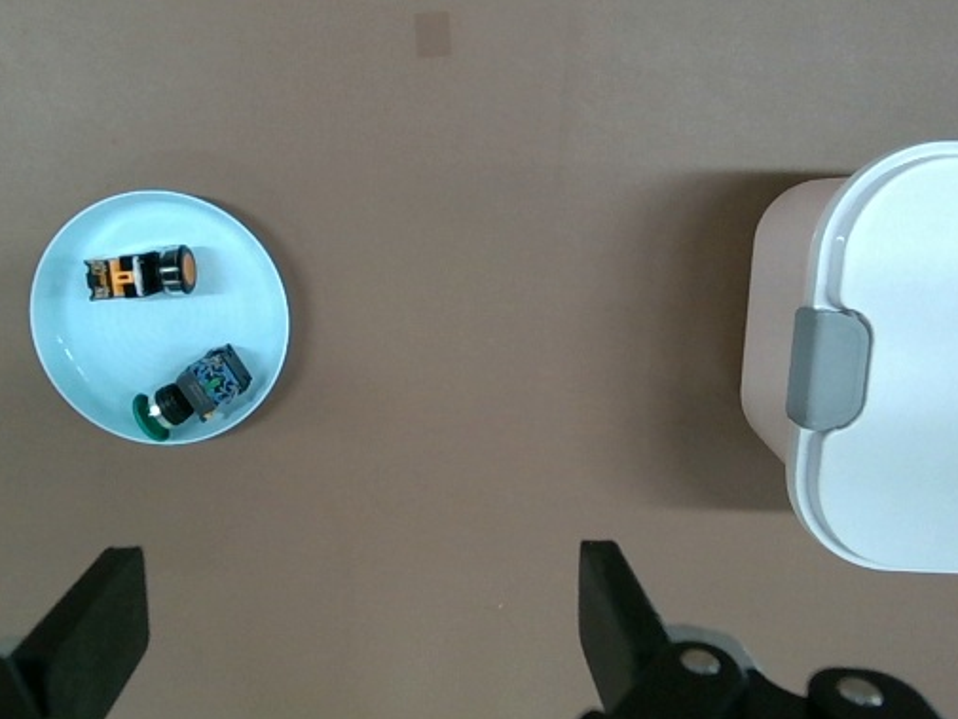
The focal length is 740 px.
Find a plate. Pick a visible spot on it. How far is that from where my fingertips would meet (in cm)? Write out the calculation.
Where the fingertips would meet: at (367, 557), depth ~ 16.4 cm
Plate: at (107, 351), depth ~ 53.6 cm
Forward = object depth - fingertip depth = 53.6 - 16.4 = 37.2 cm
Right of the fingertips ~ -21.4 cm
Down from the fingertips ~ -0.9 cm
Total distance = sqrt(forward**2 + right**2 + down**2) = sqrt(37.2**2 + (-21.4)**2 + (-0.9)**2) = 42.9 cm
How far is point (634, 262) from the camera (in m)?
0.526
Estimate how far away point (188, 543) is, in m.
0.564
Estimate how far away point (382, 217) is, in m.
0.523
